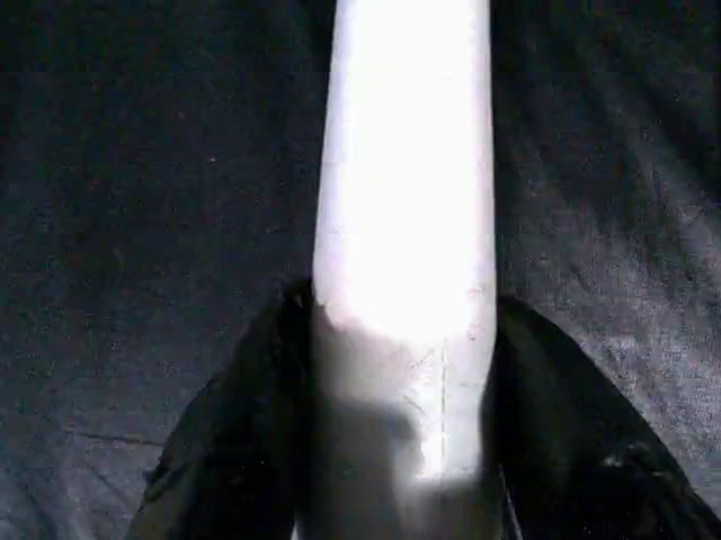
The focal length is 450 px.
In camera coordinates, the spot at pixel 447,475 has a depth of 8.3 centimetres.
